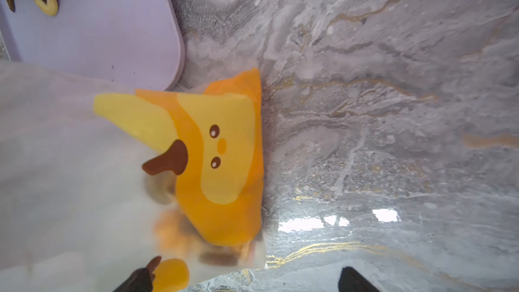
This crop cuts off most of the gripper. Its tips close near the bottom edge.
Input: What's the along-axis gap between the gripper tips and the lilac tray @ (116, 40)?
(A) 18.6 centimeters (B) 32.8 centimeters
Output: A
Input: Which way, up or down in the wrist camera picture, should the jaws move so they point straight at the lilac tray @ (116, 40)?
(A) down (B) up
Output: B
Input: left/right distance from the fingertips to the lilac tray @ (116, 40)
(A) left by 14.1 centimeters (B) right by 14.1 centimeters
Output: A
